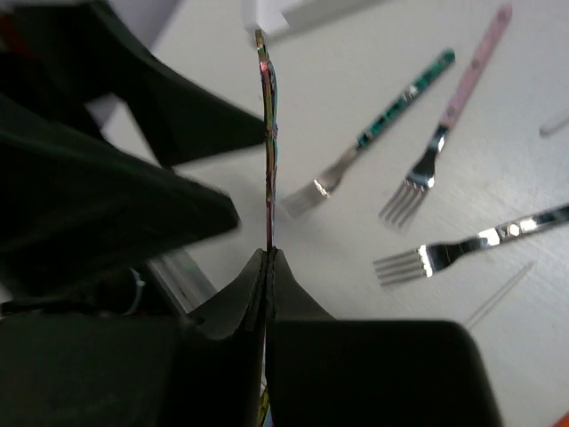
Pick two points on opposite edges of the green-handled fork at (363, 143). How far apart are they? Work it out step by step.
Physical span ~ 21.5 cm
Opposite edges: (290, 213), (453, 61)
Span in the image = sqrt((453 - 290)**2 + (213 - 61)**2) = 223 px
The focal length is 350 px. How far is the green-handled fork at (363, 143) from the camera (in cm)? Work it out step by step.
Distance = focal length * physical span / span in the image = 350 * 21.5 / 223 = 33.7 cm
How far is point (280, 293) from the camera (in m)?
0.094
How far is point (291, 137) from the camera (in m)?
0.395
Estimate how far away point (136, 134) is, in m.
0.543
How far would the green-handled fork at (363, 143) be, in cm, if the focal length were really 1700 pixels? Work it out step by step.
Distance = focal length * physical span / span in the image = 1700 * 21.5 / 223 = 163.9 cm
